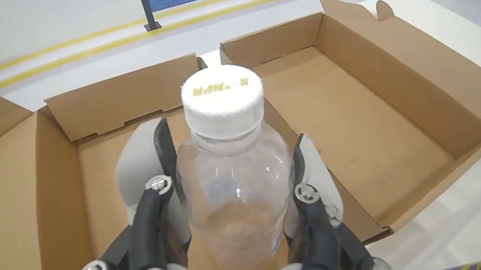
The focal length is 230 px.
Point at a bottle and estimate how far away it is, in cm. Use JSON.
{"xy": [235, 175], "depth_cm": 10.2}
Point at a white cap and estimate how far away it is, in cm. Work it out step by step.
Position in the image: (222, 100)
Edges: (184, 110), (263, 95)
Apparent span = √((263 - 184)² + (110 - 95)²) = 80 px
Physical span ≈ 3.2 cm
Depth = focal length × physical span / apparent span = 230 × 3.2 / 80 = 9.2 cm
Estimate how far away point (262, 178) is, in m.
0.105
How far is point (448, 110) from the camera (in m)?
0.281
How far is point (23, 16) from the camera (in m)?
1.590
